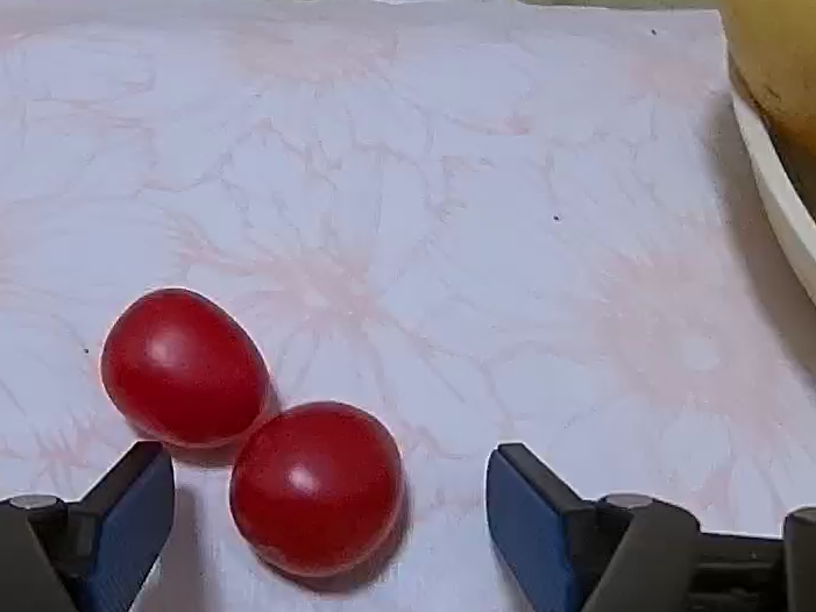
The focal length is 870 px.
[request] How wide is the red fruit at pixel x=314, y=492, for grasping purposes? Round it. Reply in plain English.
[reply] Just about 3 cm.
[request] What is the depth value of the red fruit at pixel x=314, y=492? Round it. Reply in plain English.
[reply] It's about 15 cm away.
